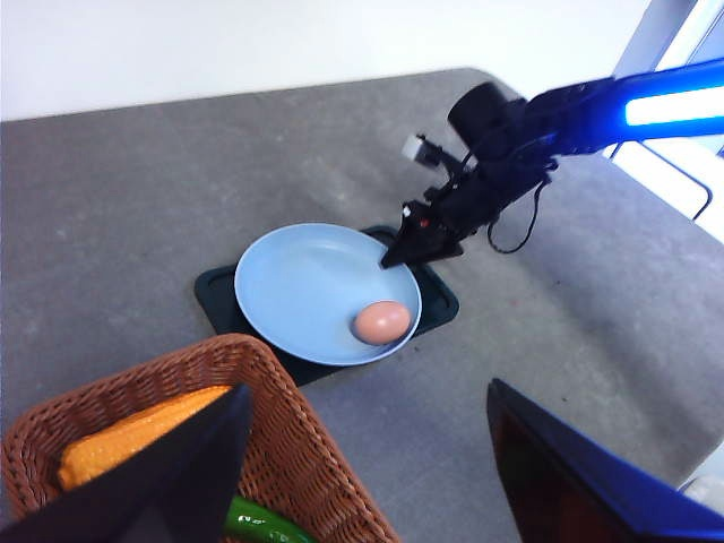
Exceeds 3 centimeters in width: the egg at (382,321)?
Yes.
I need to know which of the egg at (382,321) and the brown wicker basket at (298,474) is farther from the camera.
The egg.
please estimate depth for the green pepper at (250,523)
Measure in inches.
14.4 inches.
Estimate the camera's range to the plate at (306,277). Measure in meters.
0.594 meters.
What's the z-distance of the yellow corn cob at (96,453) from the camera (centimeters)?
35.5 centimeters.
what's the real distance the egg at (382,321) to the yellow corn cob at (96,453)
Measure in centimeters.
27.7 centimeters.
